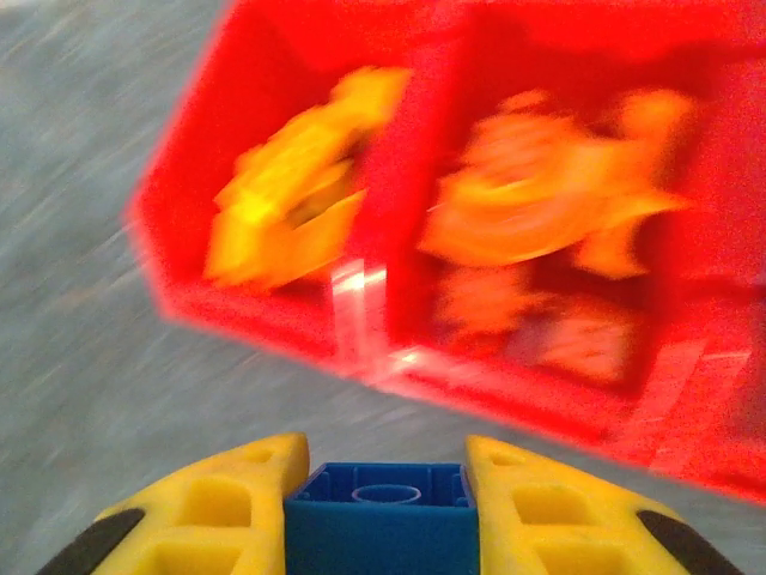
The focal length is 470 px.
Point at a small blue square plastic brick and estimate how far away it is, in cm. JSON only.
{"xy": [381, 518], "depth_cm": 6.5}
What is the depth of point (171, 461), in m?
0.26
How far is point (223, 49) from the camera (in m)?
0.24
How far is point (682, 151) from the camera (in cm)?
18.4
